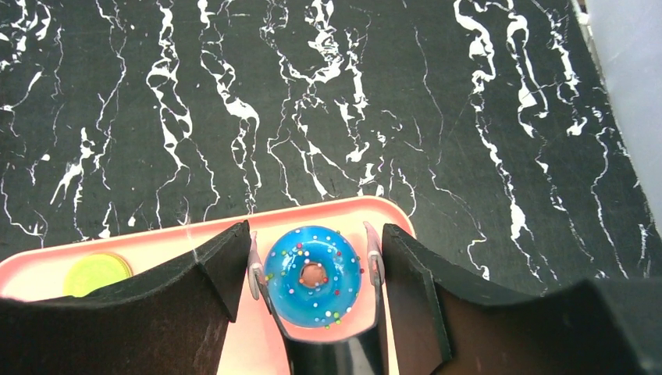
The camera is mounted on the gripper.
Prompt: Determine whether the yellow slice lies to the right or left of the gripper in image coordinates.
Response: left

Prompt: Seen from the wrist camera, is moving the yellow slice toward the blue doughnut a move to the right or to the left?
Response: right

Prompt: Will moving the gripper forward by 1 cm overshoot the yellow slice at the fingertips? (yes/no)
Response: No

